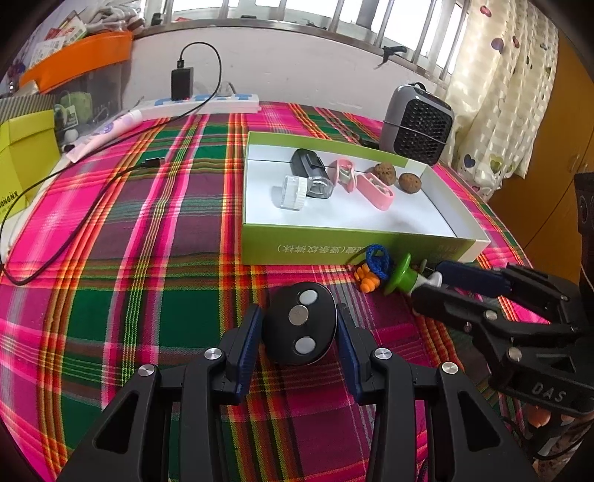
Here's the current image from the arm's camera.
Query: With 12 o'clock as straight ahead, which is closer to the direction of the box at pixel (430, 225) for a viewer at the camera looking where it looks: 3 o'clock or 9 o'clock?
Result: 3 o'clock
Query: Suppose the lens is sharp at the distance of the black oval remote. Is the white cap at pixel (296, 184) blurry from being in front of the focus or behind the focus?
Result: Behind the focus
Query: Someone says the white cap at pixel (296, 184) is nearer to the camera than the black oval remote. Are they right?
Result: No
